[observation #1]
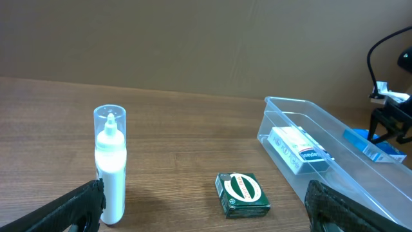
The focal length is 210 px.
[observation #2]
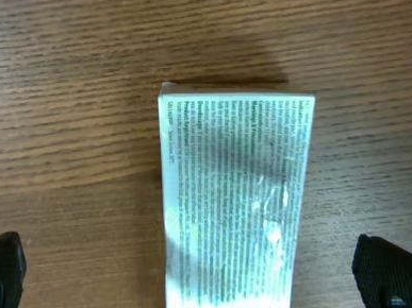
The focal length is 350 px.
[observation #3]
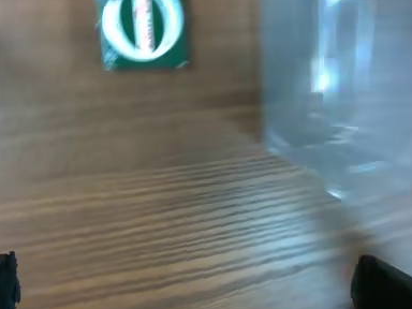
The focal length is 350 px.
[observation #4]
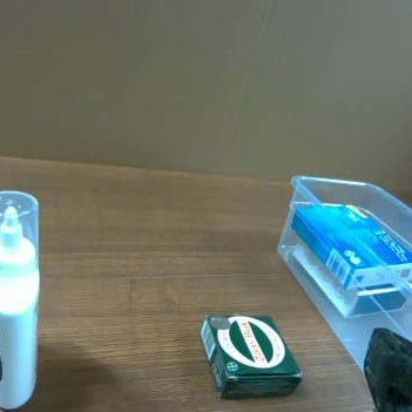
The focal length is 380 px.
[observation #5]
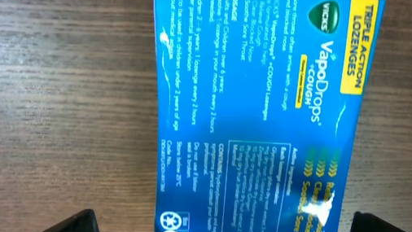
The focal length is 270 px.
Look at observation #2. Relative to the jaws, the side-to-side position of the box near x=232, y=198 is 0.012 m to the right.
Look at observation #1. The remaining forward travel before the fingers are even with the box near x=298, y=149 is 0.223 m.
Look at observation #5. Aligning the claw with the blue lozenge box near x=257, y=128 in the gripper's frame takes 0.010 m to the right and 0.029 m up.
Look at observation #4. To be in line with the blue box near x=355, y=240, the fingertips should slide 0.172 m to the right.
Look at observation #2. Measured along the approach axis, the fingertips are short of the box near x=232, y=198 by 0.026 m.
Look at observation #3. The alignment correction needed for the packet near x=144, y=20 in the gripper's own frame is 0.032 m to the left and 0.044 m up.
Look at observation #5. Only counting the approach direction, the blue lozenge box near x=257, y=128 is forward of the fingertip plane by 0.020 m.
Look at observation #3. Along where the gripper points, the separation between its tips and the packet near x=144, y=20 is 0.199 m.
